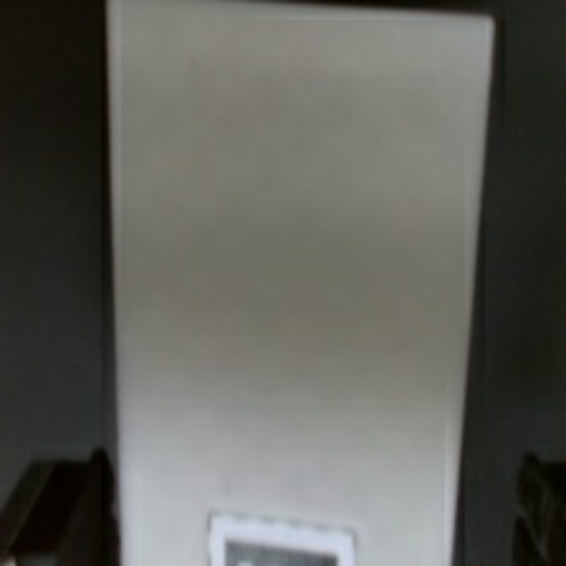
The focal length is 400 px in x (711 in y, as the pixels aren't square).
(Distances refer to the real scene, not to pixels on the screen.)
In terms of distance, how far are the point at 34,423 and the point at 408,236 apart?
0.098 meters

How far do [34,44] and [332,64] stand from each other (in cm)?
7.2

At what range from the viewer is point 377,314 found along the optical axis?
6.6 cm

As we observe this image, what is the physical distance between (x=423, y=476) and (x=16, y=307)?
9.8 cm

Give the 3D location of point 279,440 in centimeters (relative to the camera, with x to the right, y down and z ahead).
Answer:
(-0.1, 1.6, 6.9)

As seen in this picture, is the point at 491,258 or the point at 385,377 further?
the point at 491,258

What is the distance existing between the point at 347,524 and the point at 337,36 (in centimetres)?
4.7

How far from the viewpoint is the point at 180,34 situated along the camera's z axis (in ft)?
0.211

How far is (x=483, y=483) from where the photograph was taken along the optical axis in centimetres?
9.9

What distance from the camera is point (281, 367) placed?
6.8 cm

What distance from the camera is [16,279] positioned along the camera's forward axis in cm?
10.0

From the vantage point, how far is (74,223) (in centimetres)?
9.7

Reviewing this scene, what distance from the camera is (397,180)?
6.3 centimetres

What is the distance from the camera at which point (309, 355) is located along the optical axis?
0.067 meters

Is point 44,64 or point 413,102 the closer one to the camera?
point 413,102

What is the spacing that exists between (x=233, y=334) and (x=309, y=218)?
0.056 feet

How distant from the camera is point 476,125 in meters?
0.062

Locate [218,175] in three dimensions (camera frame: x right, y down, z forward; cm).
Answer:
(-1.1, -1.0, 6.5)

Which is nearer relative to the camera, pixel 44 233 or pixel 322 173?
pixel 322 173

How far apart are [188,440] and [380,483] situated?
0.034m

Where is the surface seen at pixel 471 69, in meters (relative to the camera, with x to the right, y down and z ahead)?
(0.028, -0.018, 0.062)
